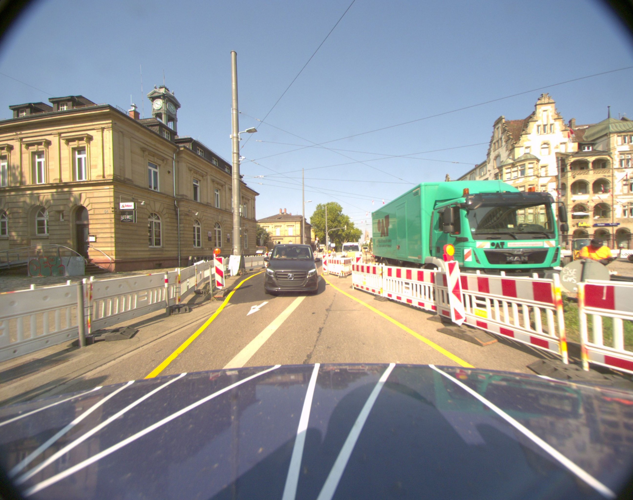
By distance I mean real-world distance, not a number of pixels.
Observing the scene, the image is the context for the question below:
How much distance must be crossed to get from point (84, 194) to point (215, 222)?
33.3 ft

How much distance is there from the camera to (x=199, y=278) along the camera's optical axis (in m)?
8.96

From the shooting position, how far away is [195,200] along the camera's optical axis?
23.1 m

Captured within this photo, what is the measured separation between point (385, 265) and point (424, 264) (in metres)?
4.02

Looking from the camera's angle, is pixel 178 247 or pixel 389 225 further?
pixel 178 247

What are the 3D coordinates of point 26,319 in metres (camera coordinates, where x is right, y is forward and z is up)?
(-4.21, 3.22, -0.98)

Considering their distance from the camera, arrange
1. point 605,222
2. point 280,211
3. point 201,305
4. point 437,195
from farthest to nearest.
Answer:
point 280,211, point 605,222, point 201,305, point 437,195

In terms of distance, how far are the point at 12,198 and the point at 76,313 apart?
21228mm

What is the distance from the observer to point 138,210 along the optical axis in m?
15.6

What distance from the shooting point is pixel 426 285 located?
5106mm

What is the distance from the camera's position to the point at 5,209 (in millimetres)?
15430

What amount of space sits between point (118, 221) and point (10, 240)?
875 cm

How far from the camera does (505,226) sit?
6445 mm

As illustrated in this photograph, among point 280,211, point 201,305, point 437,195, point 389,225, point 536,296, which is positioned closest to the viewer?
point 536,296

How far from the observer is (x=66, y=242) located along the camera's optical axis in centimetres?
1462

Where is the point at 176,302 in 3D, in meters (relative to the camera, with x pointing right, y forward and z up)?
(-3.82, 6.03, -1.34)

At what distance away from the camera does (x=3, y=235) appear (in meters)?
16.0

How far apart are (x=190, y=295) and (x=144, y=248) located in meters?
11.9

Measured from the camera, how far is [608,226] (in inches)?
1272

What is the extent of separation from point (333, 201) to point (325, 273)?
62289 millimetres

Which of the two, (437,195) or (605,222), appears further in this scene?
(605,222)

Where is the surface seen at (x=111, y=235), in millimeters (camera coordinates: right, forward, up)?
(-13004, 14017, 1070)

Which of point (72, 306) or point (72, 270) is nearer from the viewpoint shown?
point (72, 306)
